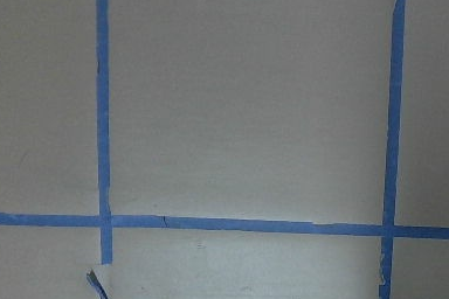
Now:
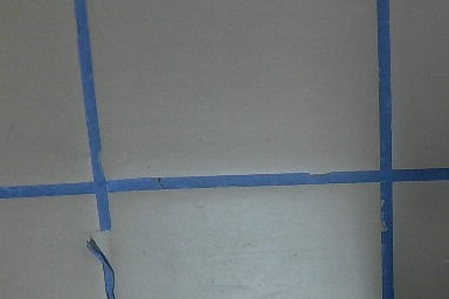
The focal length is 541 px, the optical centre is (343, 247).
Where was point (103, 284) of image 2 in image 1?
out of view
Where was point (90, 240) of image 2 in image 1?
[90, 272]
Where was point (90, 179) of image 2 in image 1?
[96, 213]
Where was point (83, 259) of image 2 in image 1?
[81, 291]
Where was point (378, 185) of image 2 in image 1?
[379, 239]
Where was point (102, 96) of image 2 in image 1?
[115, 133]
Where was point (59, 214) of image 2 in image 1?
[61, 244]
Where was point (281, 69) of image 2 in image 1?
[292, 121]
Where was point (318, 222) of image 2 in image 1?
[318, 271]
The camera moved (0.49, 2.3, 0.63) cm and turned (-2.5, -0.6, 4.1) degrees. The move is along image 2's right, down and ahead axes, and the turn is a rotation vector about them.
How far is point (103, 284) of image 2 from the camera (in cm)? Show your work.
Match in image 1: out of view, so can't triangulate
Depth: about 47.2 cm
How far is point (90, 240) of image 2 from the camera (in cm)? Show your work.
Match in image 1: (90, 272)
Lens distortion: small
Corrected for the turn = (90, 272) rotated by (2.5, 0.6, -4.1) degrees = (99, 266)
Parallax in y = 266 - 240 = 26 px
Pixels from centre = 266 - 247 = 19 px
Depth = (focal length * move down - pixels from centre * move ahead) / parallax = (541 * 2.3 - 19 * 0.63) / 26 = (1244.3 - 11.97) / 26 = 1232.33 / 26 = 47.4 cm
